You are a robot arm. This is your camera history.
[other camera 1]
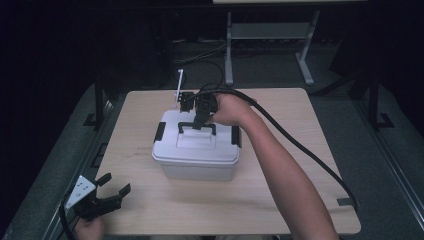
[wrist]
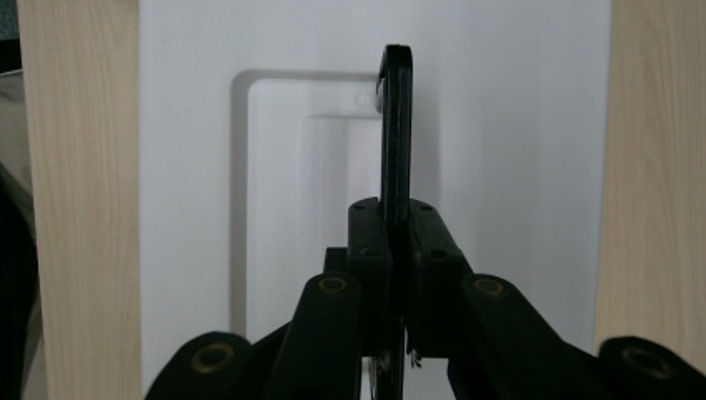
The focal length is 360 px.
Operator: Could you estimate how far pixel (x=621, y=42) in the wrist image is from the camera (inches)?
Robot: 11.6 inches
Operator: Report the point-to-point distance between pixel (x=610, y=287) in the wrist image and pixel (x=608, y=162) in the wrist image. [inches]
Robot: 4.2 inches
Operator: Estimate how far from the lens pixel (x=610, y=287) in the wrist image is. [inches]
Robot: 12.0 inches
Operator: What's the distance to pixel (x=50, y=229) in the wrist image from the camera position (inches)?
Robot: 10.6 inches
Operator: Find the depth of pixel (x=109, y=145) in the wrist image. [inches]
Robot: 10.6 inches
